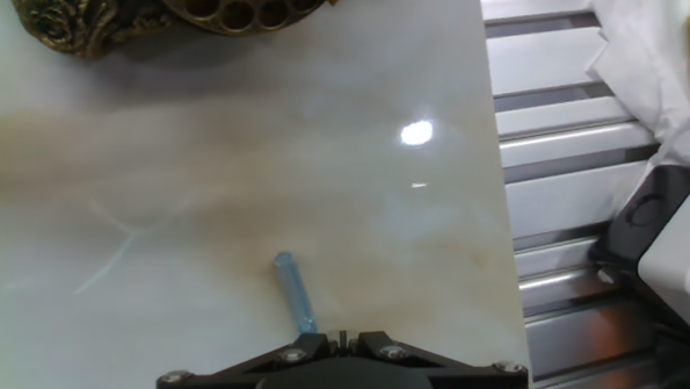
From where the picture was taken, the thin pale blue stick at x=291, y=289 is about 26.7 cm away.
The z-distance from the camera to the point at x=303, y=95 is 26.5 cm.
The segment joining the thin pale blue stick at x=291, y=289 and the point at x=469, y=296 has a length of 9.8 cm.
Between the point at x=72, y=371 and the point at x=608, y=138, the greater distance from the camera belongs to the point at x=608, y=138.
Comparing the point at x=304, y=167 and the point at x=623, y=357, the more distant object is the point at x=623, y=357.
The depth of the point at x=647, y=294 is 28.2 cm.
